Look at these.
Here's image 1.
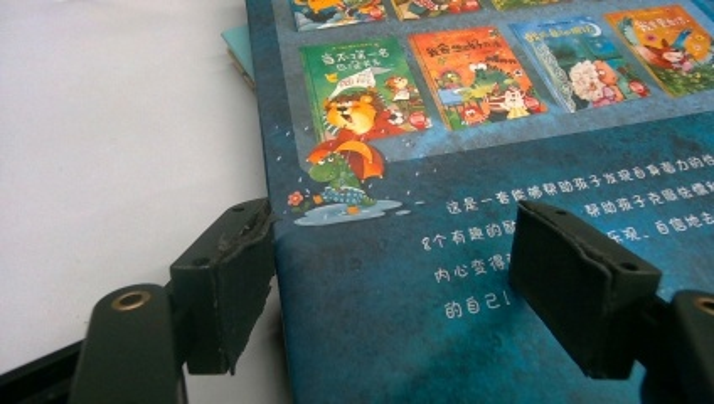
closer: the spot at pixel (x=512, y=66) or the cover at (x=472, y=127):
cover at (x=472, y=127)
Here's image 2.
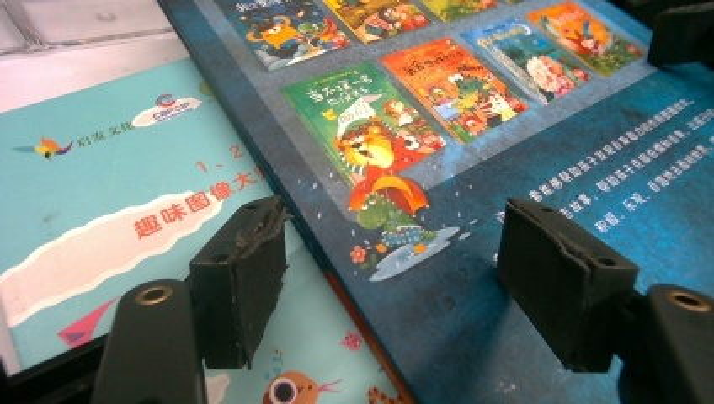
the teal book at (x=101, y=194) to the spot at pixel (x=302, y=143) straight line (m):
0.078
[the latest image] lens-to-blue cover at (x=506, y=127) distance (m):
0.162
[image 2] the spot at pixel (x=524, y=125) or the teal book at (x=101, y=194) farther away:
spot at pixel (x=524, y=125)
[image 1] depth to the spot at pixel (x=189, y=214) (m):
0.158
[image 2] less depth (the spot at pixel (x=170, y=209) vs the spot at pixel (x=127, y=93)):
spot at pixel (x=170, y=209)
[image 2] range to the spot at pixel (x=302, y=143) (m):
0.135
